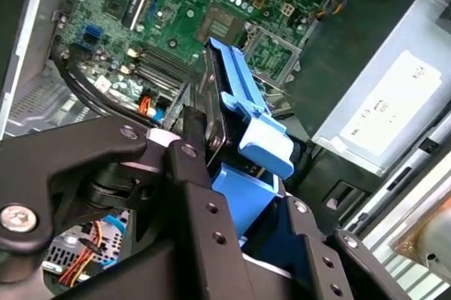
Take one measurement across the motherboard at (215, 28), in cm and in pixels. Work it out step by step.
Real size ~ 27.5 cm
Endpoints: (58, 28), (311, 28)
Apparent size = 311 - 58 = 253 px
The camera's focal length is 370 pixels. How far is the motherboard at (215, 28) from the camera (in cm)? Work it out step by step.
Distance = focal length * real size / apparent size = 370 * 27.5 / 253 = 40.2 cm
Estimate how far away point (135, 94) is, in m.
0.427
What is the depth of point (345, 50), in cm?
31.5
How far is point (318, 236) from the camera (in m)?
0.114
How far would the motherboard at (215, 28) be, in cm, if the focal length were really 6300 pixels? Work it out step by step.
Distance = focal length * real size / apparent size = 6300 * 27.5 / 253 = 684.8 cm
